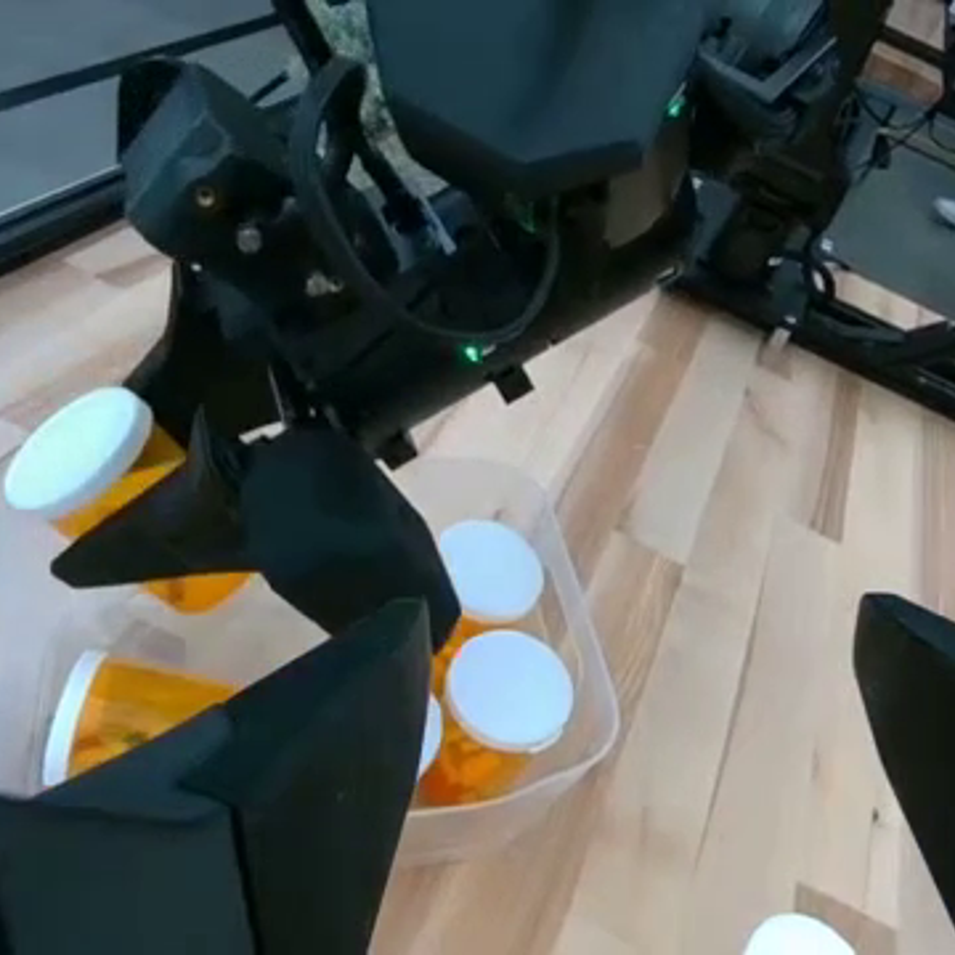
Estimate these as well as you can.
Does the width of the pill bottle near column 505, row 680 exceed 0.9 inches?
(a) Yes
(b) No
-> (a)
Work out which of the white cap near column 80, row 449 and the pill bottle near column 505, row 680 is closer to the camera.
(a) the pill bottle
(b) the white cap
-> (b)
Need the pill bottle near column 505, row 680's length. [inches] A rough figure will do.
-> 2 inches
